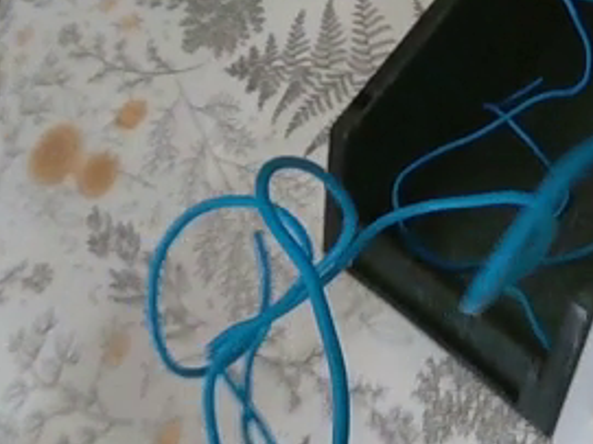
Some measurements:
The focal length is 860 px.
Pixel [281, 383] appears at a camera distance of 38.4 cm.
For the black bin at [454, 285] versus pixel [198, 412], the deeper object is pixel [198, 412].
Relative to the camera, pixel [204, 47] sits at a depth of 48.3 cm.
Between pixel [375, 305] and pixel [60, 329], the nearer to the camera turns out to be pixel [375, 305].
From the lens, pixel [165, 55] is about 49.6 cm away.
